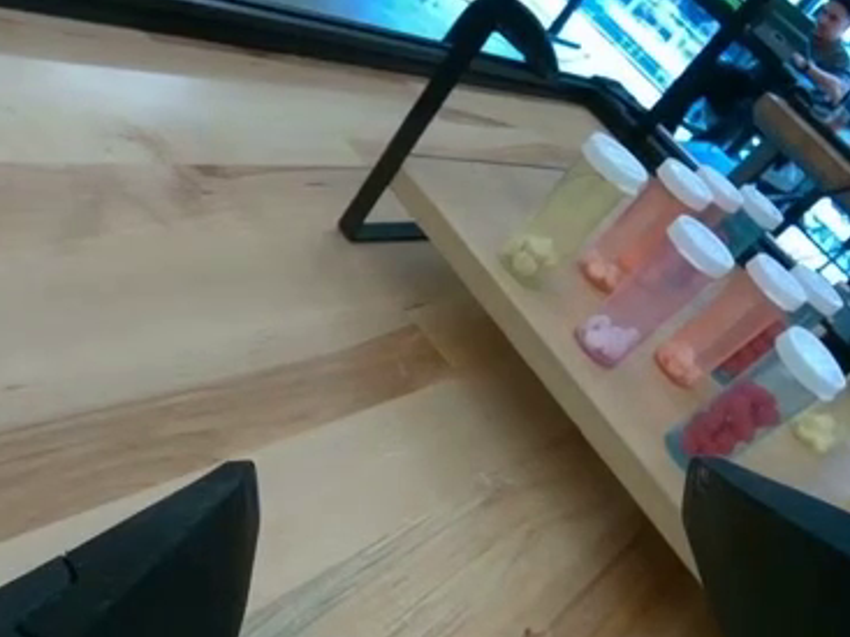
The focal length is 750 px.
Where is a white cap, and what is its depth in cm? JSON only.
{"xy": [804, 355], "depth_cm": 25.2}
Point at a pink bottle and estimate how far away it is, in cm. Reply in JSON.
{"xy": [686, 262], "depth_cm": 27.0}
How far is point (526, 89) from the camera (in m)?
0.630
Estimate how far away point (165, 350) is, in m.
0.239
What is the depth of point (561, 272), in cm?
32.9
